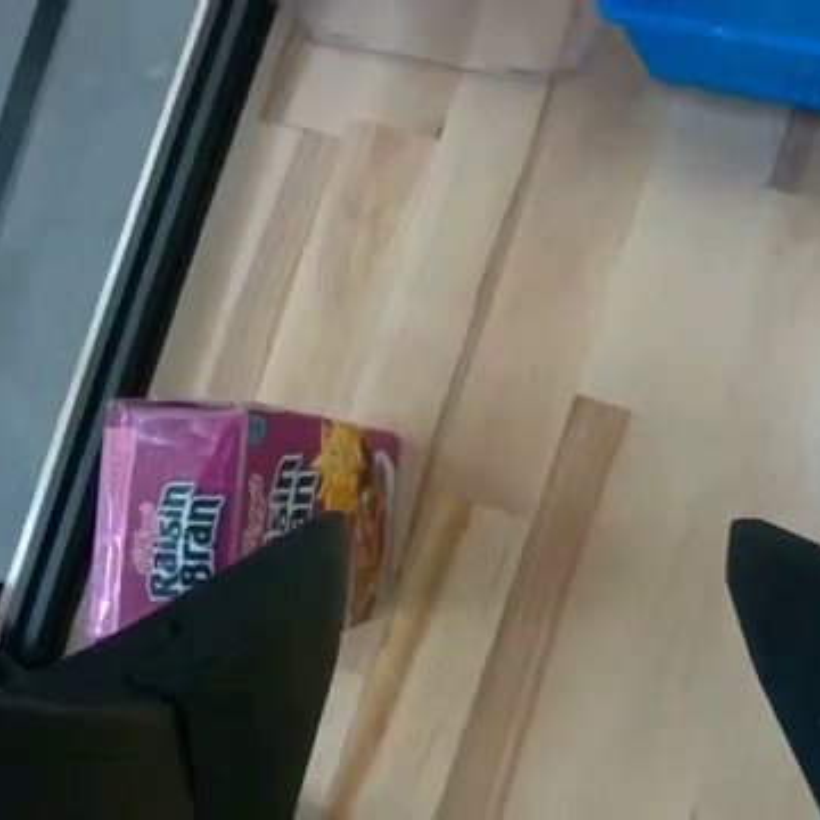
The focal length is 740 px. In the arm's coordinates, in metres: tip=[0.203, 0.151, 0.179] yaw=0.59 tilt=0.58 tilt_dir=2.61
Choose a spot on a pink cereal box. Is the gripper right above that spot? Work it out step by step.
Pink cereal box: pixel (228, 536)
Where the gripper would land: (633, 544)
Gap right in the picture ≈ -0.090 m
Gap up in the picture ≈ 0.002 m
Picture right, in the arm's axes = (cos(yaw), sin(yaw)) = (cos(0.59), sin(0.59)) = (0.831, 0.556)
Picture up, in the arm's axes = (-sin(yaw), cos(yaw)) = (-0.556, 0.831)
Move = gap right × picture right + gap up × picture up = -0.090 × (0.831, 0.556) + 0.002 × (-0.556, 0.831) = (-0.076, -0.048) m
New position = tip + move = (0.203, 0.151) + (-0.076, -0.048) = (0.127, 0.103) m
Length of the move = √((-0.076)² + (-0.048)²) = 0.090 m
Lined up (within 0.02 m)? 0.090 ≥ 0.02, so no
